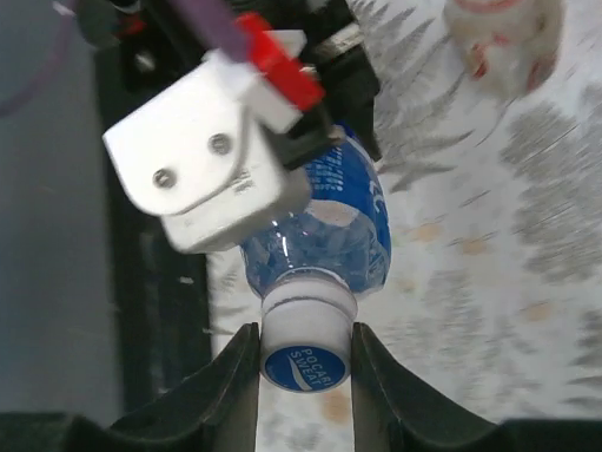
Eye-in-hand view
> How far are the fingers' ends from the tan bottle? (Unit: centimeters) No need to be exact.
19 cm
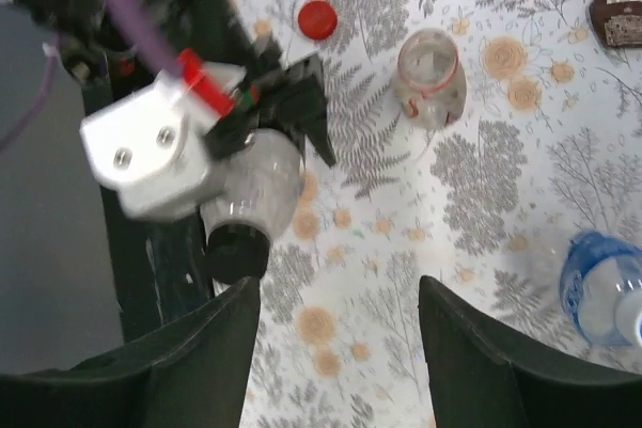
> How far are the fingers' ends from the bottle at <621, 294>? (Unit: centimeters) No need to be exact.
17 cm
